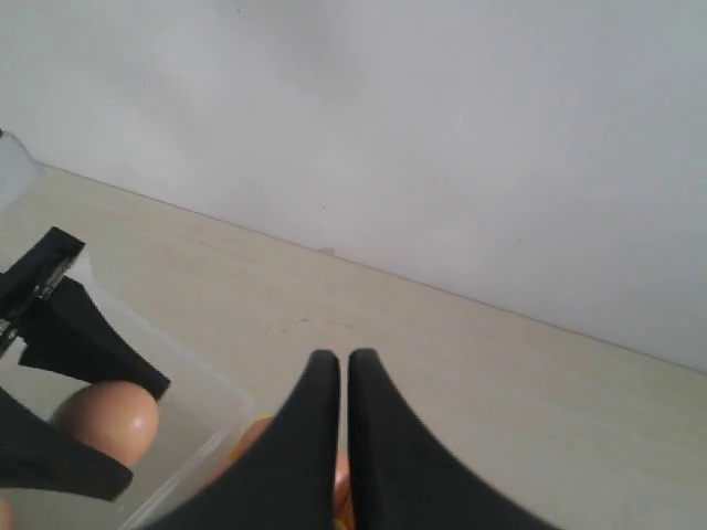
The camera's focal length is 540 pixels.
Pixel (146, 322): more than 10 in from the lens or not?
Yep.

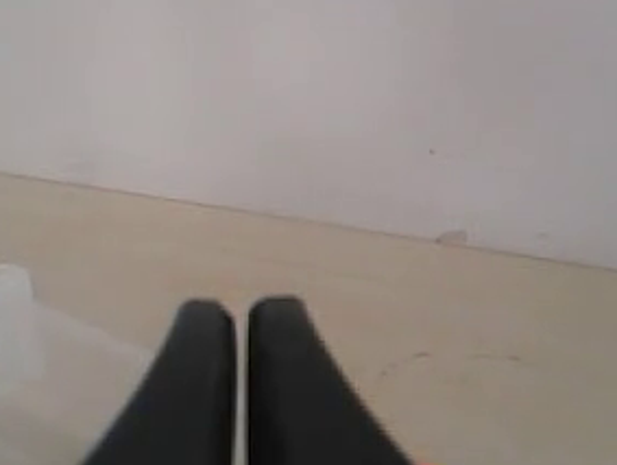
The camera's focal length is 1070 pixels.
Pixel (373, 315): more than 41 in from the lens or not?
Nope.

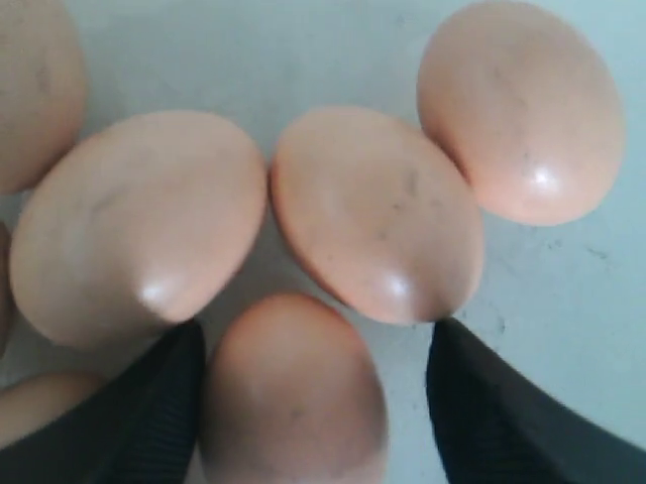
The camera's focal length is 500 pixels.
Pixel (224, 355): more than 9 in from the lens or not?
Nope.

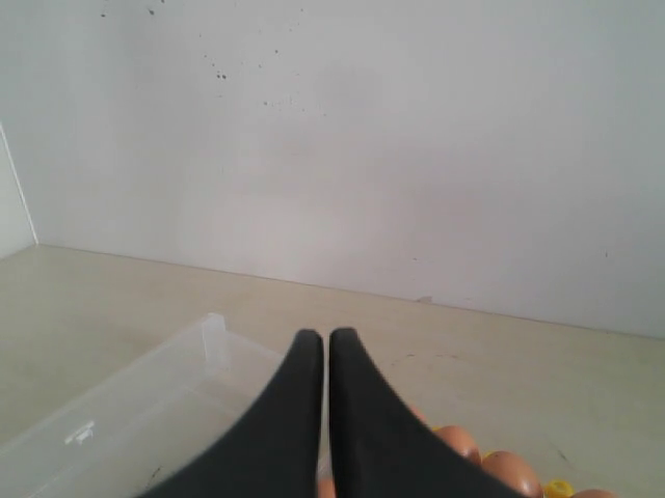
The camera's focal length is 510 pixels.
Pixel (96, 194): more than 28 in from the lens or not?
Yep.

